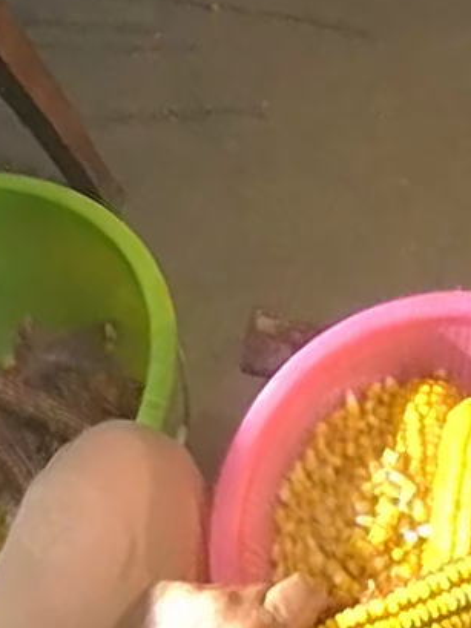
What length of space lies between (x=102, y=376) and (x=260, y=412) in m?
0.454

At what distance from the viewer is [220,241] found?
1.181m

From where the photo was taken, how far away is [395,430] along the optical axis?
1.844ft

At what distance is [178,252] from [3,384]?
1.097ft

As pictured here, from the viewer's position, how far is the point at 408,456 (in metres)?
0.551

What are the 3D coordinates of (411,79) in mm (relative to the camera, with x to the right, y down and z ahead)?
(239, -318, 1198)

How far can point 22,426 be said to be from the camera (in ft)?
3.103

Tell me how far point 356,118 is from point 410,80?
93 mm

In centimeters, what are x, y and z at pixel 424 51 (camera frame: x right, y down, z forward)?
(25.9, -36.0, 120.9)

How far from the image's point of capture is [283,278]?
3.889 feet

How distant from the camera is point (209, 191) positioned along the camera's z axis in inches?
46.44

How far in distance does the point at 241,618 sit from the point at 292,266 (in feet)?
2.642

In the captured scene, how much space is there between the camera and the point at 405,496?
1.765 feet

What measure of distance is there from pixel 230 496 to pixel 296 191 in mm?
730

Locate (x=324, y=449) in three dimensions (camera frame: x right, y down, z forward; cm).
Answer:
(5.6, 8.3, 56.8)

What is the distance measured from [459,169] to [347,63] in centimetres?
21.4

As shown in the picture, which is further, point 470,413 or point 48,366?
point 48,366

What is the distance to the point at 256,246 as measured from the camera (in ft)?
3.886

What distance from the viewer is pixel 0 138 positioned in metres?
1.298
